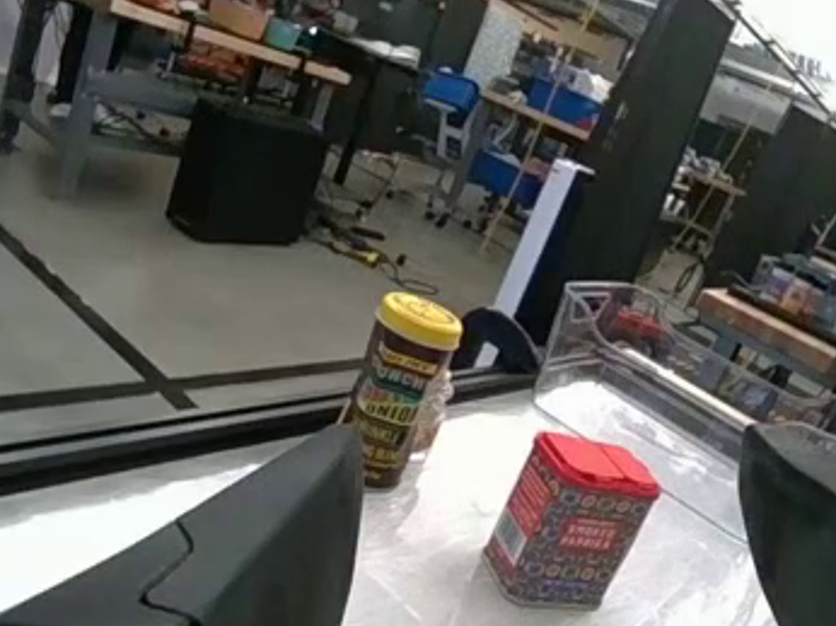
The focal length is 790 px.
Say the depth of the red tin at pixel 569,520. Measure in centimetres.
40.1 cm
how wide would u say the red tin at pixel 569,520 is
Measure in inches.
2.8 in
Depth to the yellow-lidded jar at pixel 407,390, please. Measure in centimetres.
43.8 cm
